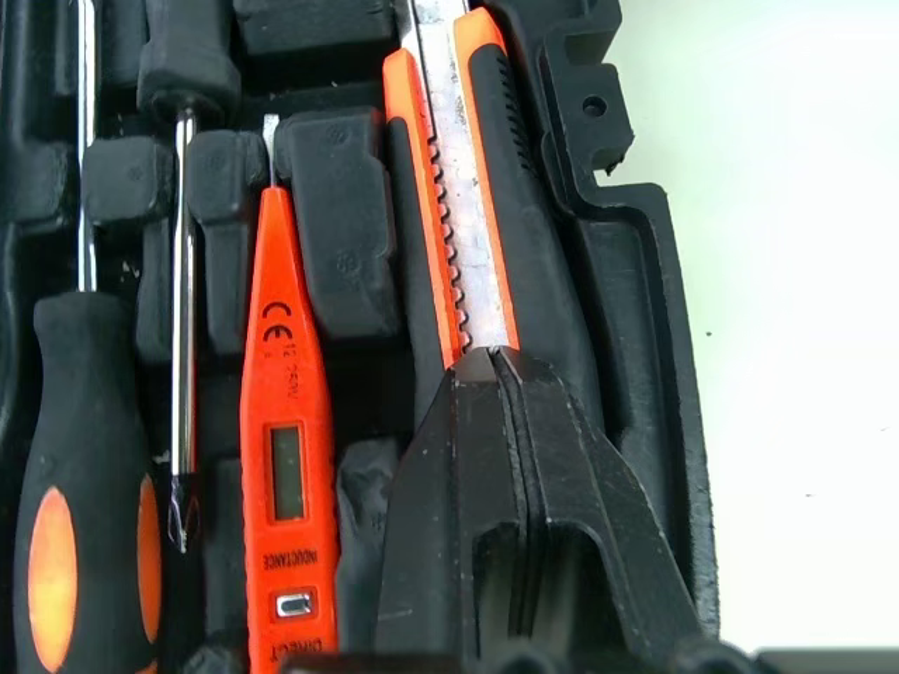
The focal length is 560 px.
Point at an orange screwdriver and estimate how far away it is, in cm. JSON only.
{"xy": [285, 403], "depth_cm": 10.5}
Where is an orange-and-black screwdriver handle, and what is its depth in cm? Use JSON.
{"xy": [89, 569], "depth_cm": 9.8}
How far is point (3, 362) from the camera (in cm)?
10.8
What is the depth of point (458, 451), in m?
0.066
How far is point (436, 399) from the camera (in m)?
0.083
